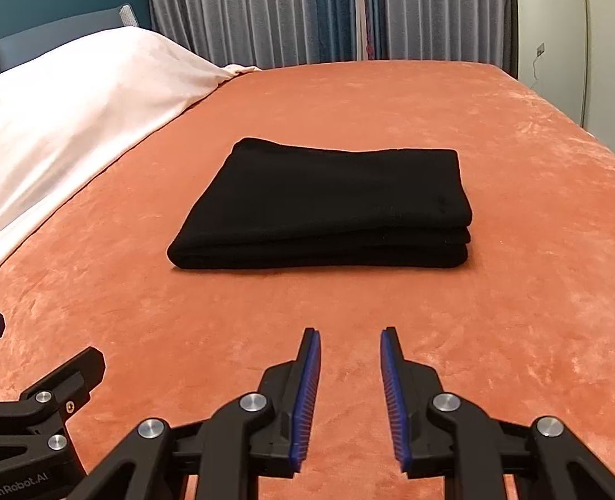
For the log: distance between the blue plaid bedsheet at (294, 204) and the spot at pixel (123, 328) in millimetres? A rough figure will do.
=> can't see any blue plaid bedsheet
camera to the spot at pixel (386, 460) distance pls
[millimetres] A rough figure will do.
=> around 171 mm
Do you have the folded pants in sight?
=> yes
